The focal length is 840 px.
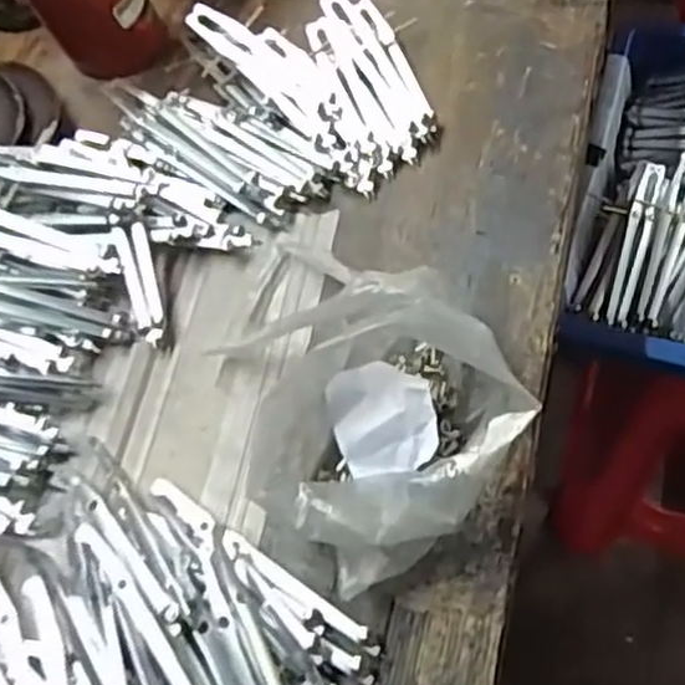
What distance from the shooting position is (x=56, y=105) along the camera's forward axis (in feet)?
1.917

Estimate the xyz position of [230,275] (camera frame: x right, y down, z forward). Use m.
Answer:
(-0.064, -0.042, 0.519)

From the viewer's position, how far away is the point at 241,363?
19.45 inches

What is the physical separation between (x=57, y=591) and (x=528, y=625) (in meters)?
0.645

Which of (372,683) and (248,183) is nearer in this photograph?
(372,683)

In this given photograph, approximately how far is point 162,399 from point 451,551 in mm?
180

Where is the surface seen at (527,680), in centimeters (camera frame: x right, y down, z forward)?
(20.4, 35.7, 96.3)

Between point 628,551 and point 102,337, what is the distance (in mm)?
674

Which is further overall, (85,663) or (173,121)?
(173,121)

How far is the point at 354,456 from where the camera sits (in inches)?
17.66

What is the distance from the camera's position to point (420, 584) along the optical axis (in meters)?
0.430

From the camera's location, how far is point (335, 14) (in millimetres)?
542

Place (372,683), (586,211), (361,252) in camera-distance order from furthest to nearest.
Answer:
(586,211), (361,252), (372,683)

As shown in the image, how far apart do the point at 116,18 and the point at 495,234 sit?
28.8cm

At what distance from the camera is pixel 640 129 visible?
628mm

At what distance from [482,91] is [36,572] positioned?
1.187 feet

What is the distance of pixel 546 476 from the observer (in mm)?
957

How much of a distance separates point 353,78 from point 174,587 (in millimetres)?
310

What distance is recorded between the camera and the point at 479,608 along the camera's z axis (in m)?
0.418

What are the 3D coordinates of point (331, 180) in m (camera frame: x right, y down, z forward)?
(-0.007, -0.101, 0.524)

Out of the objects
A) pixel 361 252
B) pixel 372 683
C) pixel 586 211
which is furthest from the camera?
pixel 586 211

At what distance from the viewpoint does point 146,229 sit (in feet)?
1.707
